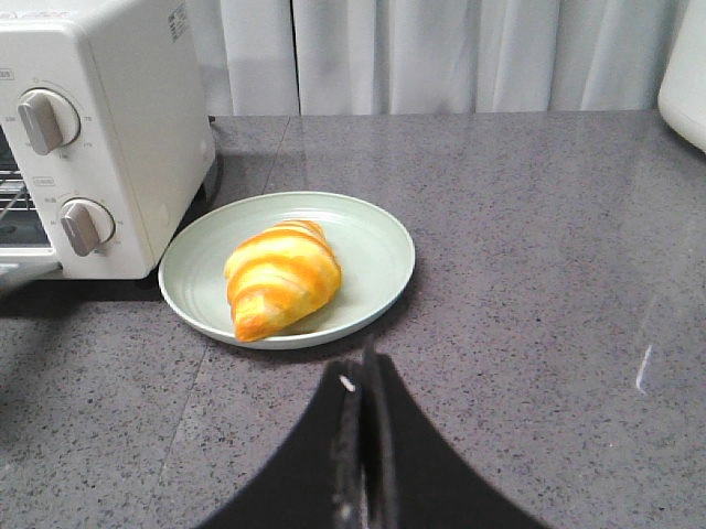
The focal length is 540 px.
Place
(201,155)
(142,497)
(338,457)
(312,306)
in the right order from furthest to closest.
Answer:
(201,155) > (312,306) > (142,497) > (338,457)

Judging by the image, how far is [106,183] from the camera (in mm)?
356

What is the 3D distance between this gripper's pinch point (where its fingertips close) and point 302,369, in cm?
25.2

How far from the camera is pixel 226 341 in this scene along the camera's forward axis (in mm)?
357

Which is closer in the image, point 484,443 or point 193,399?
point 484,443

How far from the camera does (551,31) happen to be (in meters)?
0.67

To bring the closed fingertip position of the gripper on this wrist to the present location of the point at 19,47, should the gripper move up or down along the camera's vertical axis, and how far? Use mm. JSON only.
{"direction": "up", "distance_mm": 147}

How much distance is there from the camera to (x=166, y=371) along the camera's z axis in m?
0.36

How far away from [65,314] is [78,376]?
0.07 m

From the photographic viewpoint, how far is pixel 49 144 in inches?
12.84

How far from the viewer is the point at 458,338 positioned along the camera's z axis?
1.246ft

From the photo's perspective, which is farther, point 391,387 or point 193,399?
point 193,399

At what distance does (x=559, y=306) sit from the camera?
40.5cm

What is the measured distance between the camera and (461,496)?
0.07 metres

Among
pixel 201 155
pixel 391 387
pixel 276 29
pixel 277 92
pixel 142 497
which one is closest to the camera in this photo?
pixel 391 387

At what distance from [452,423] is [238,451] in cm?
12.5

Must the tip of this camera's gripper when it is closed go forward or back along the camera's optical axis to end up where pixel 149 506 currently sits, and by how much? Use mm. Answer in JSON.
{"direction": "forward", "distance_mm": 170}

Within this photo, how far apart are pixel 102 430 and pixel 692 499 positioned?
0.33 meters

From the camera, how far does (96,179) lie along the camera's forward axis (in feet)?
1.16

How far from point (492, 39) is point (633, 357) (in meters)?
0.47

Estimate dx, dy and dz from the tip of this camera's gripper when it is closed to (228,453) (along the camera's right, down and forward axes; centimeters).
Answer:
(-7.2, 8.3, 19.4)

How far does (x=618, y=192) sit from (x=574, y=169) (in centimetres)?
6.0

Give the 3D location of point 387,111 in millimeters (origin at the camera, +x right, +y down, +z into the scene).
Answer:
(52, -191, 742)

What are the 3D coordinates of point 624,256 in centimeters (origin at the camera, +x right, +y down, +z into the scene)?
(22.8, 0.4, 45.5)

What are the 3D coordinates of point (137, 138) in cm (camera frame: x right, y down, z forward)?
(-14.7, -7.8, 37.7)

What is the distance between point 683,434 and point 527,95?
511 millimetres

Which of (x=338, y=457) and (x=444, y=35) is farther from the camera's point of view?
(x=444, y=35)
